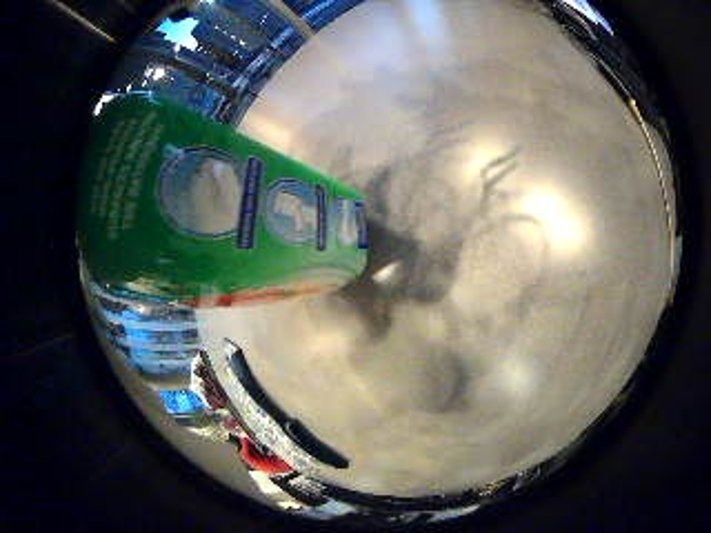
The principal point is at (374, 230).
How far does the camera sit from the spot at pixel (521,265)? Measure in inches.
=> 2.8 in
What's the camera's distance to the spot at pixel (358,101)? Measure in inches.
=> 5.6 in
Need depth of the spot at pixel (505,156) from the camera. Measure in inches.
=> 3.2 in
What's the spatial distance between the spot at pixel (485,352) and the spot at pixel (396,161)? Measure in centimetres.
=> 13.5 cm
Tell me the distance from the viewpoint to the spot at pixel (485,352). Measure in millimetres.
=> 69 mm
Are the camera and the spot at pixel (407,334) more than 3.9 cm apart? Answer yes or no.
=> yes
